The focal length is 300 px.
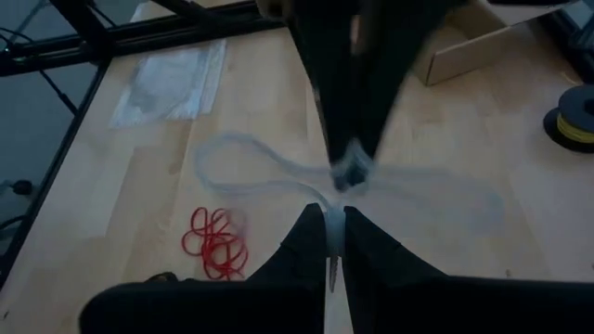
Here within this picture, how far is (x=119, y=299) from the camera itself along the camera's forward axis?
1.35 inches

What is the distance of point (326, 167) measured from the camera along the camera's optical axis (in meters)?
0.366

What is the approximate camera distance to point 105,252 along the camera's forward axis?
1.172 feet

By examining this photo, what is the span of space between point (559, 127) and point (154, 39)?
2.069 ft

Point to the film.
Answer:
(334, 221)

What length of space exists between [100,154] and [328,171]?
34.1 centimetres

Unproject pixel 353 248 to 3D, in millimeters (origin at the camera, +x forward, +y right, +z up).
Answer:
(75, 13, -20)

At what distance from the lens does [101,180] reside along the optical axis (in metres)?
0.419

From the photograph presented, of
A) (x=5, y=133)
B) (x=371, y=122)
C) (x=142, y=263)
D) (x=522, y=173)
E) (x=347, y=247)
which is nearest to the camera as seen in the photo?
(x=347, y=247)

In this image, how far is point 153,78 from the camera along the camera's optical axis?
518 millimetres

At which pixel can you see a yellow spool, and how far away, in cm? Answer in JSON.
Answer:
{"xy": [571, 122], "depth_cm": 30.9}

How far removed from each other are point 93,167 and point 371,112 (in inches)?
18.35

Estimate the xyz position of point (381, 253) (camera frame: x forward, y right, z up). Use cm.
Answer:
(6.8, 1.9, -1.9)

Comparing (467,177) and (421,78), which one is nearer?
(467,177)

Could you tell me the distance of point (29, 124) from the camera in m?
1.614

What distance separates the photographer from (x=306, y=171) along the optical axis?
0.369 metres

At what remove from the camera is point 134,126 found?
1.527 ft

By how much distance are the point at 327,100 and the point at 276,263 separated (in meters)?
0.055

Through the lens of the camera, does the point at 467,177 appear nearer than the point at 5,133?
Yes
